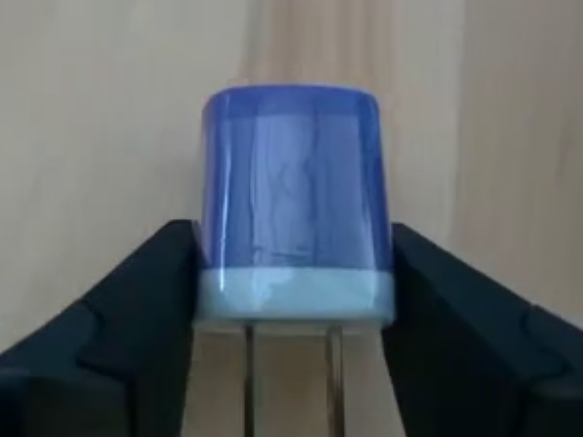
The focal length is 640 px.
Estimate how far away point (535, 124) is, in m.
0.14
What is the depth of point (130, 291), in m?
0.08
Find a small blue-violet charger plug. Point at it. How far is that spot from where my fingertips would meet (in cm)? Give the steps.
Where the fingertips would meet: pixel (281, 250), depth: about 11.0 cm
Small blue-violet charger plug: pixel (290, 181), depth: about 9.2 cm
Forward = object depth - fingertip depth = 9.2 - 11.0 = -1.8 cm
Right of the fingertips: about 0.0 cm
Down from the fingertips: about -1.3 cm
Distance = sqrt(forward^2 + right^2 + down^2) = sqrt((-1.8)^2 + 0.0^2 + (-1.3)^2) = 2.2 cm
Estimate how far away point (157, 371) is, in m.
0.07
